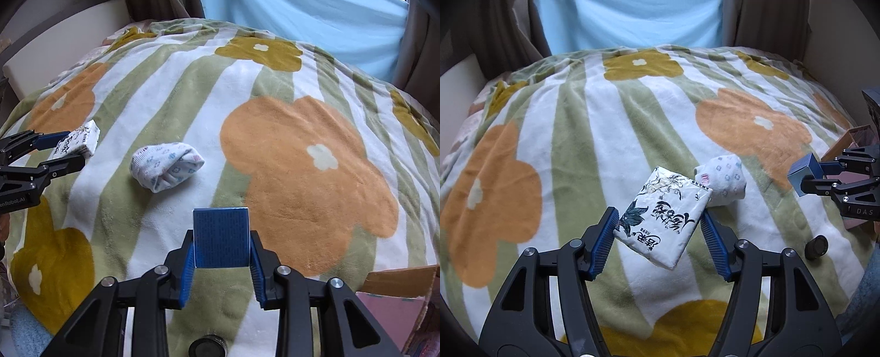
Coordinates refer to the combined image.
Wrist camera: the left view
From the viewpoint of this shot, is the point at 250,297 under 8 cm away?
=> No
